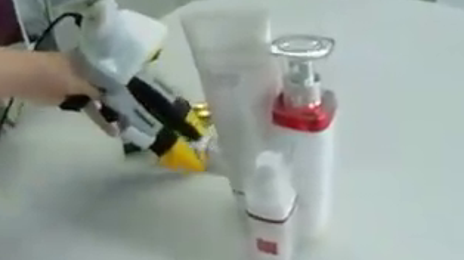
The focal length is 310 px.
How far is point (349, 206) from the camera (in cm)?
27.7
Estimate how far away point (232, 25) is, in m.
0.181
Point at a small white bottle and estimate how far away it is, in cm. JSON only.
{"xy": [269, 194], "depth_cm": 17.8}
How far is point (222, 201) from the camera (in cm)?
31.8
